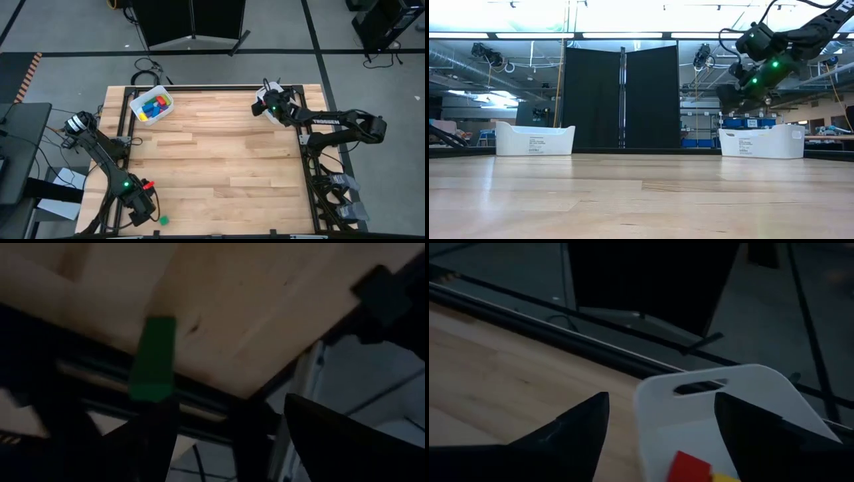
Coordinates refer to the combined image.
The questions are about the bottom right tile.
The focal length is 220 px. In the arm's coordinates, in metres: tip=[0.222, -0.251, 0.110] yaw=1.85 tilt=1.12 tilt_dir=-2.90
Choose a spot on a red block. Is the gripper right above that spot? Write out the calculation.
Red block: pixel (686, 467)
Where the gripper would land: (646, 470)
Error right in the image ≈ 0.031 m
Error up in the image ≈ -0.005 m
Image right, in the arm's axes = (cos(yaw), sin(yaw)) = (cos(1.85), sin(1.85)) = (-0.276, 0.961)
Image up, in the arm's axes = (-sin(yaw), cos(yaw)) = (-0.961, -0.276)
Move = error right × image right + error up × image up = 0.031 × (-0.276, 0.961) + (-0.005) × (-0.961, -0.276) = (-0.004, 0.031) m
Target = tip + move = (0.222, -0.251) + (-0.004, 0.031) = (0.218, -0.220) m
Length of the move = √((-0.004)² + 0.031²) = 0.031 m
Lined up (within 0.02 m)? 0.031 ≥ 0.02, so no
